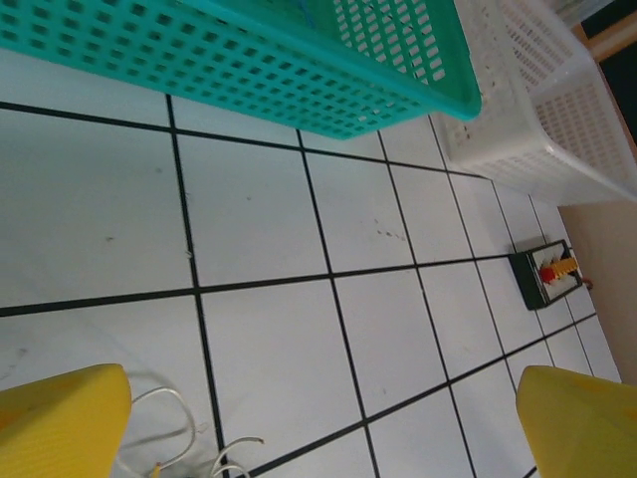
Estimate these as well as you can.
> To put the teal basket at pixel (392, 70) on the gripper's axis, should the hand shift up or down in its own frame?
Up
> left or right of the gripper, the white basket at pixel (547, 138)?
Right
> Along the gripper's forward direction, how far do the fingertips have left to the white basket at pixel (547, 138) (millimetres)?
Approx. 280 mm
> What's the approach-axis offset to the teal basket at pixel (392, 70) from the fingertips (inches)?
Approx. 6.4 in
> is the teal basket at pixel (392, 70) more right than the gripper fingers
Yes
